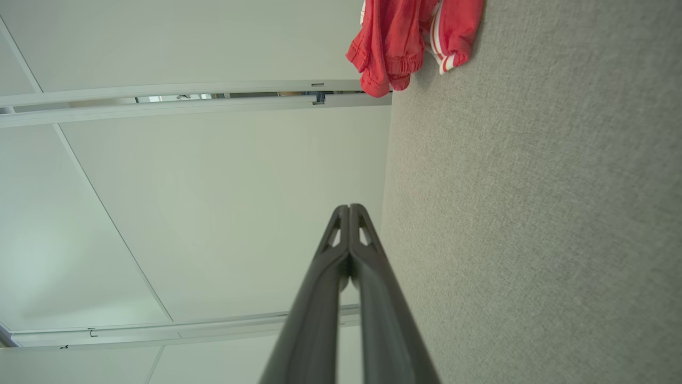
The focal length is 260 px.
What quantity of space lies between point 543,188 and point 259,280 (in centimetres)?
104.8

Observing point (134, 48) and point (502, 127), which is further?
point (134, 48)

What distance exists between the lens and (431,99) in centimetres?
27.0

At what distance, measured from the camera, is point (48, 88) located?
0.62 m

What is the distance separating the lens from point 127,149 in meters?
0.73

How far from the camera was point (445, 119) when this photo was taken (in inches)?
9.67

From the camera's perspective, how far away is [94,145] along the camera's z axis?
2.334ft

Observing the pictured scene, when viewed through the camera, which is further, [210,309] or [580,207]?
[210,309]

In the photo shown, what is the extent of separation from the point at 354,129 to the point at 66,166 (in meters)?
0.83

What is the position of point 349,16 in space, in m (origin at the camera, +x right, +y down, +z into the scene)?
(0.023, -0.443, 0.661)

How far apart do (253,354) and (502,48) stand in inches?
49.97

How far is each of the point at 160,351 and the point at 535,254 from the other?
1.40m

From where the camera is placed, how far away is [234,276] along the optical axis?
101.6 centimetres

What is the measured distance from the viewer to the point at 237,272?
100.7 cm

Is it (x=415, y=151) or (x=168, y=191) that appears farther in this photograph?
(x=168, y=191)

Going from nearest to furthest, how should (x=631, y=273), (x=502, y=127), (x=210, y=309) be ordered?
(x=631, y=273), (x=502, y=127), (x=210, y=309)

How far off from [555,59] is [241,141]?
75.3cm

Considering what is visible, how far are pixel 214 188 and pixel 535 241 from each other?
2.764 ft

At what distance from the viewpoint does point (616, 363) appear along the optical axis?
12.1 cm

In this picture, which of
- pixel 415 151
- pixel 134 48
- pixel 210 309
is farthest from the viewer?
pixel 210 309

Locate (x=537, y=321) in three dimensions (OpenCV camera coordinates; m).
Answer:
(0.125, 0.082, 0.163)

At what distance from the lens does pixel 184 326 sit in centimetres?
109.4

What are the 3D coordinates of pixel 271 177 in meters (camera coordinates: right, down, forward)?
(-0.216, -0.042, 0.831)
